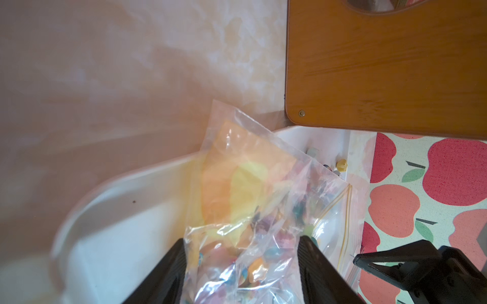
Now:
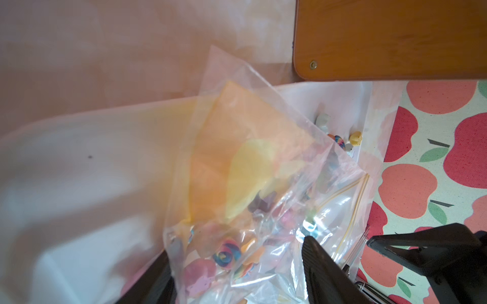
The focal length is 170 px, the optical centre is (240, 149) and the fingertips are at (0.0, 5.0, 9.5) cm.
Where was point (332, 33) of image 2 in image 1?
[315, 92]
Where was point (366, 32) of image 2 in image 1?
[339, 94]
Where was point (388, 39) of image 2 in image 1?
[355, 101]
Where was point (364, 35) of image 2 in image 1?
[338, 96]
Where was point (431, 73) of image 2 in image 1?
[388, 128]
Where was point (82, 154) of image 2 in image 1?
[129, 200]
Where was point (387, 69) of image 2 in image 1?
[356, 122]
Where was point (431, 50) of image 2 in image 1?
[385, 112]
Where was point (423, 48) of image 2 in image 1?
[380, 110]
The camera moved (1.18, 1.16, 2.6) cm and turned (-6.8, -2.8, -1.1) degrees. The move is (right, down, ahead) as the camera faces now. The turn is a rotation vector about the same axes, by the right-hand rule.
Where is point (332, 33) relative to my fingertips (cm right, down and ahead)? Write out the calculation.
Match in image 1: (315, 92)
Lens distortion: small
Corrected for the turn = (315, 92) rotated by (6.8, 2.8, 1.1) degrees = (331, 68)
Disparity in y = 68 - 33 = 35 px
Pixels from centre = 68 - 149 = -81 px
Depth = (focal length * move down - pixels from centre * move ahead) / disparity = (170 * 1.16 - (-81) * 2.6) / 35 = (197.2 - (-210.6)) / 35 = 407.8 / 35 = 11.7 cm
Right of the camera: about 6.4 cm
Down from the camera: about -7.4 cm
From the fingertips = (right, down, depth) - fingertips = (6.4, -7.4, 11.7) - (0.0, 5.0, 9.5) = (6.4, -12.4, 2.2) cm
If I closed now, would that point be between the fingertips? no
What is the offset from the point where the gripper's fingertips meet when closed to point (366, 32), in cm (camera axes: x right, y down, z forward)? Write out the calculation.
Match in image 1: (339, 94)
Lens distortion: small
Corrected for the turn = (339, 94) rotated by (6.8, 2.8, 1.1) degrees = (357, 71)
Disparity in y = 71 - 32 = 39 px
Pixels from centre = 71 - 149 = -78 px
Depth = (focal length * move down - pixels from centre * move ahead) / disparity = (170 * 1.16 - (-78) * 2.6) / 39 = (197.2 - (-202.8)) / 39 = 400 / 39 = 10.3 cm
Right of the camera: about 7.7 cm
Down from the camera: about -6.6 cm
From the fingertips = (right, down, depth) - fingertips = (7.7, -6.6, 10.3) - (0.0, 5.0, 9.5) = (7.7, -11.6, 0.8) cm
If I closed now, would that point be between the fingertips? no
